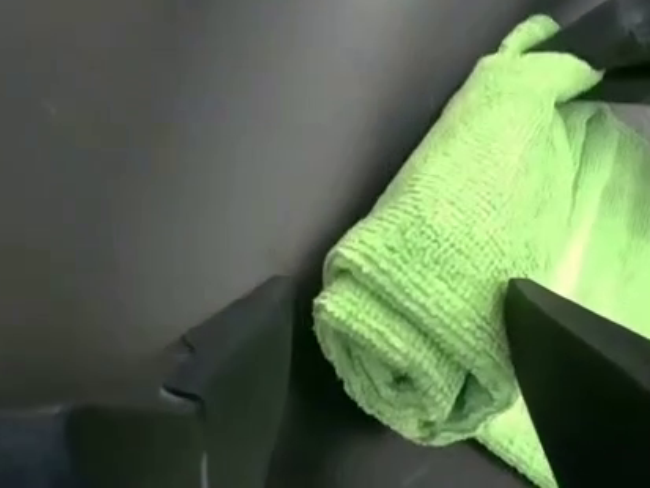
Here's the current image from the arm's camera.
The forward offset of the green cloth located at (512, 213) from the gripper's fingertips along the tool axis is 1.5 cm.
Aligning the claw with the green cloth located at (512, 213) in the tool frame takes 2.6 cm right and 1.3 cm up.
